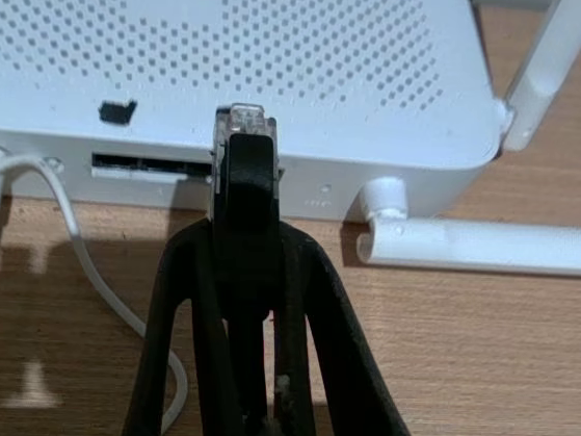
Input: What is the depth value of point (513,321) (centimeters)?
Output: 22.5 cm or so.
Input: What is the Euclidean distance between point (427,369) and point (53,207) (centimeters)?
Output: 12.4 cm or so.
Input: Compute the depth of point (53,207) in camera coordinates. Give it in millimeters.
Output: Estimated at 202 mm.
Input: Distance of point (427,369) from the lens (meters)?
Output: I'd estimate 0.208 m.
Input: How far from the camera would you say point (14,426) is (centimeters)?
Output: Point (14,426) sits about 16.6 cm away.
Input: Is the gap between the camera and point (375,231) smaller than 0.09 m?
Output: No
